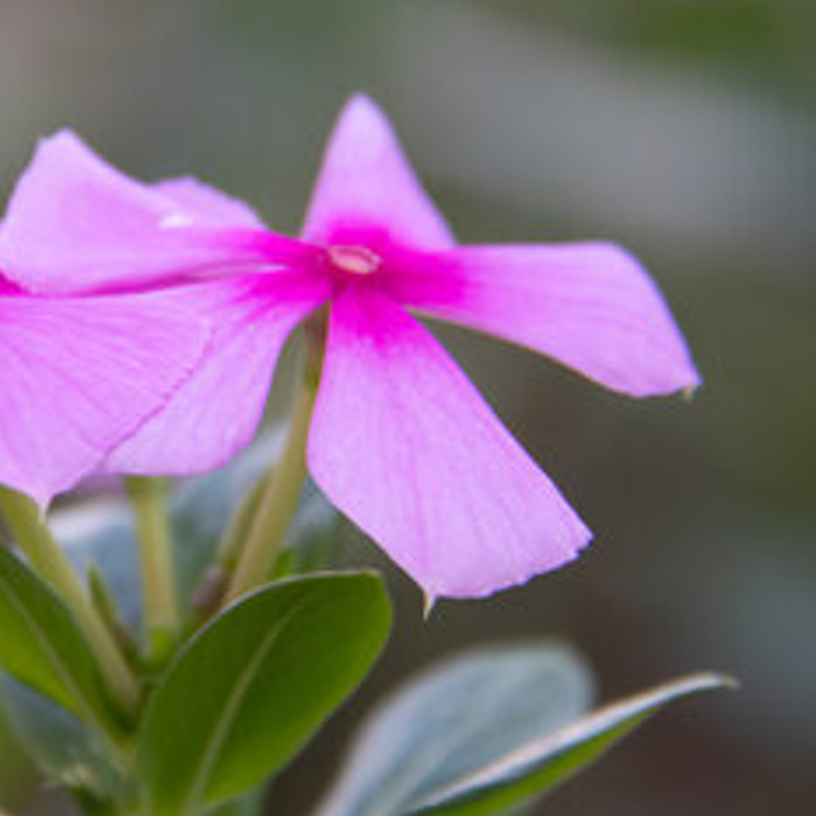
<question>Would you mind estimating how wide the small leaf at top at column 257, row 688 is, in mm?</question>
<answer>about 9 millimetres</answer>
<question>Give the depth of the flower petal at column 29, row 379 relative to the camera. Use mm.</question>
<answer>about 167 millimetres</answer>
<question>Camera distance of the plant stem at column 278, row 488, in mm?</question>
<answer>about 183 millimetres</answer>
